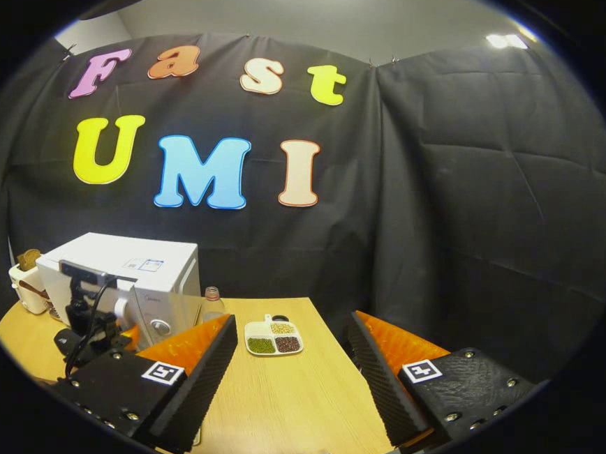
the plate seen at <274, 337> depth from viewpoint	21 in
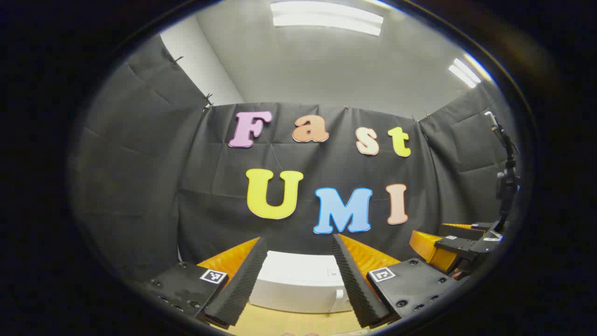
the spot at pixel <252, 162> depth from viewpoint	37 in
